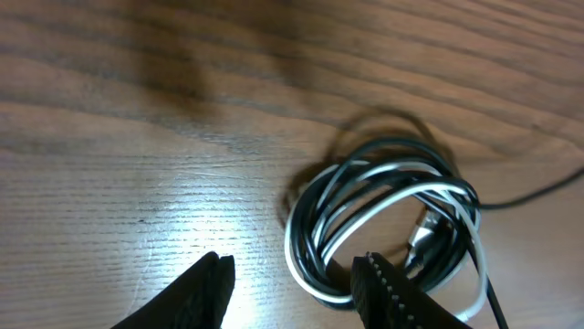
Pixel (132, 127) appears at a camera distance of 12.7 centimeters.
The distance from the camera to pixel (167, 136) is 13.3 centimeters.
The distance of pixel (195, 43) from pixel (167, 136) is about 4.2 centimeters.
